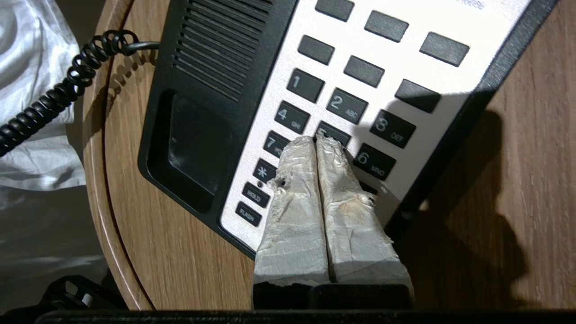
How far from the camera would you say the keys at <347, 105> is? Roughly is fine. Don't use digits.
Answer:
one hundred eleven millimetres
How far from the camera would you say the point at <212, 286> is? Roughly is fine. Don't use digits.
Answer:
one hundred ninety-nine millimetres
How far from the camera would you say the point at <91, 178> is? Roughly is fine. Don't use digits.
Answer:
two hundred thirty-four millimetres
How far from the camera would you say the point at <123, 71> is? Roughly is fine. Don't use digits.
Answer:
two hundred eight millimetres
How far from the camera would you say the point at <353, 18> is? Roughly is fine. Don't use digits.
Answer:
one hundred four millimetres
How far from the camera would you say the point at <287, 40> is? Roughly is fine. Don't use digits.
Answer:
one hundred sixteen millimetres
